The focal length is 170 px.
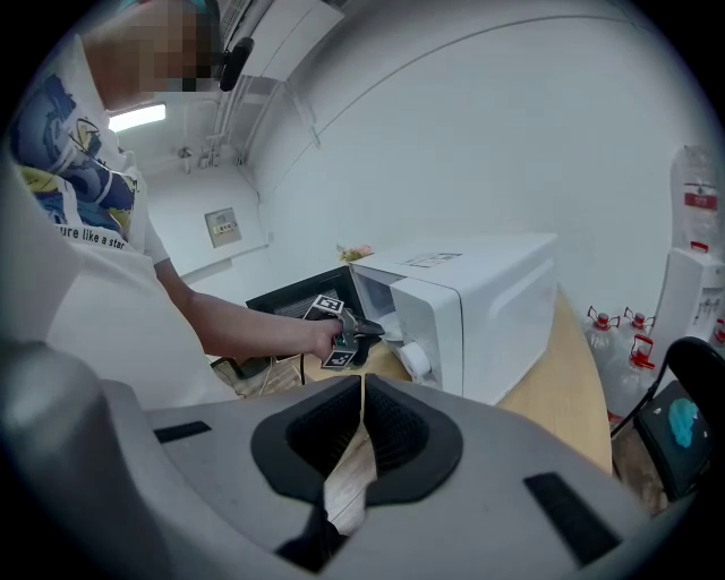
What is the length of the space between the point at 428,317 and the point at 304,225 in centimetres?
199.6

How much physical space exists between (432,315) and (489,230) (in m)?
0.983

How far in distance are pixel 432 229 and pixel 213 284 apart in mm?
2873

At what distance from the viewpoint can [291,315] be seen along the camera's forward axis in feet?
1.737

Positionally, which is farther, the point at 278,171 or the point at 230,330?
the point at 278,171

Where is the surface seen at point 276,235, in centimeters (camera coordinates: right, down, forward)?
(-128.7, -81.3, 234.3)

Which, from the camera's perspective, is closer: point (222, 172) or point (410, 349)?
point (410, 349)

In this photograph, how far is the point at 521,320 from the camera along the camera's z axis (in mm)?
173

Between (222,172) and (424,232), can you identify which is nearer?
(424,232)

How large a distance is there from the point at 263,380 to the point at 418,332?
204.2cm

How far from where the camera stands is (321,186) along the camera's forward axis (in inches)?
57.29

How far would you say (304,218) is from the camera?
5.846 feet

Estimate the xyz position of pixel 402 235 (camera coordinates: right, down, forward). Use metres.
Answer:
(0.276, -0.380, 1.150)

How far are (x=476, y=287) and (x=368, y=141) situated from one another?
1.366 meters

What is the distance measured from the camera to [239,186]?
2.207 meters

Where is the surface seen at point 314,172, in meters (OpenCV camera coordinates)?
(-0.472, -1.129, 1.439)

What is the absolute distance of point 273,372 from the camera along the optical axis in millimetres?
1685

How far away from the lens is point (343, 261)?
713 mm

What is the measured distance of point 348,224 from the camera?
1424 millimetres

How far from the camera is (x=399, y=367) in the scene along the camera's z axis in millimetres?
393

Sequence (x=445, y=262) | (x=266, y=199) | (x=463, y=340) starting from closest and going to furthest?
(x=463, y=340), (x=445, y=262), (x=266, y=199)

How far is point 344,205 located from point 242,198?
2.171m

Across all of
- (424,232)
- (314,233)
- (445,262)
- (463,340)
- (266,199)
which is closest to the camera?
(463,340)
